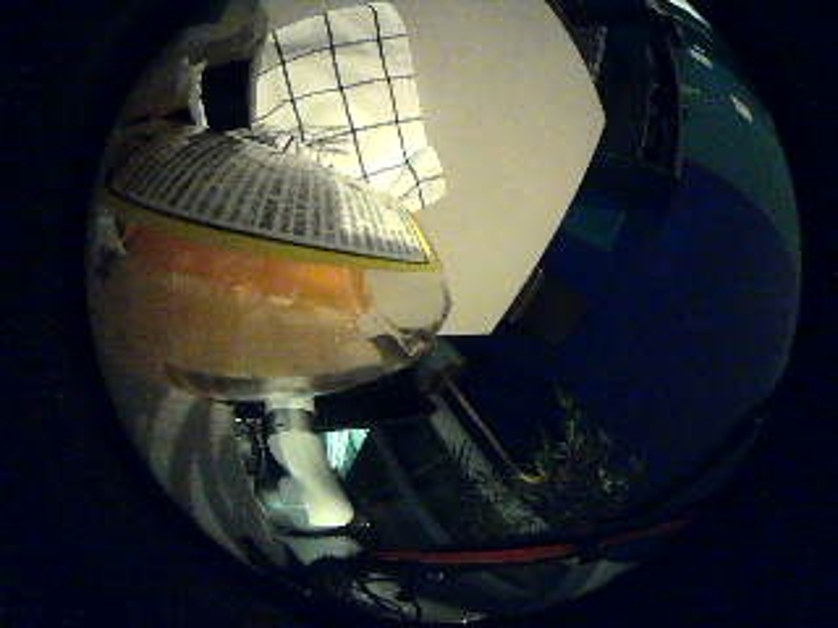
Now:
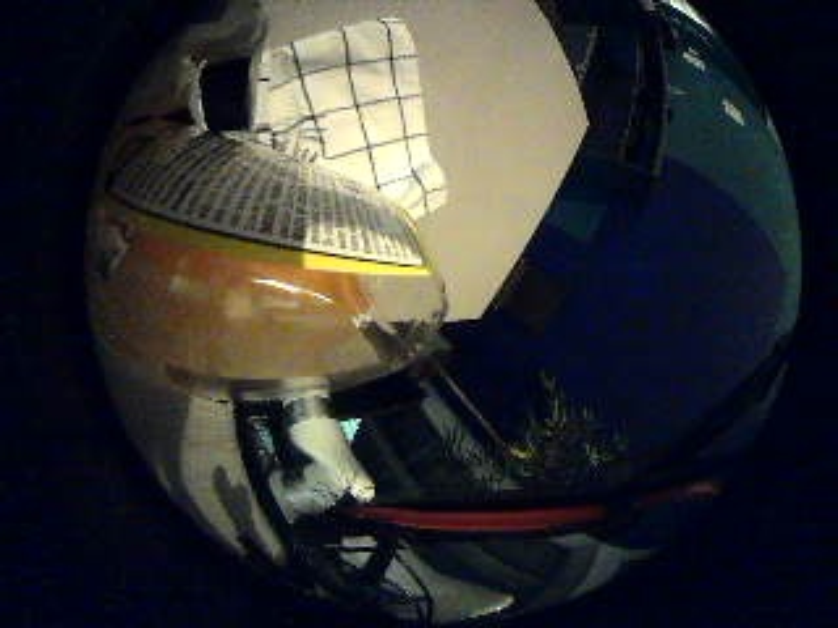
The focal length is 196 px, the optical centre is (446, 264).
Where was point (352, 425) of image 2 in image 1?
[360, 433]
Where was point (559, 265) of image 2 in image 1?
[579, 276]
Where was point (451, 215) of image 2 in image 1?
[454, 210]
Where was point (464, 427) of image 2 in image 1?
[473, 446]
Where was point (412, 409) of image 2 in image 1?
[420, 423]
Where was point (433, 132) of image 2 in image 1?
[430, 115]
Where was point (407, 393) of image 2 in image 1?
[415, 406]
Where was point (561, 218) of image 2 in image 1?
[582, 223]
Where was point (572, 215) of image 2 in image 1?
[592, 223]
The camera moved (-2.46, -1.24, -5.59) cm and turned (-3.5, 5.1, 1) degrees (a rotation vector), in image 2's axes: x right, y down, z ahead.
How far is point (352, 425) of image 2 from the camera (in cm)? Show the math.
In image 1: (360, 433)
Lens distortion: too large to triangulate
Estimated depth: about 211.7 cm
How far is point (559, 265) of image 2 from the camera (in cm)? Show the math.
In image 1: (579, 276)
Lens distortion: too large to triangulate
Estimated depth: about 134.0 cm
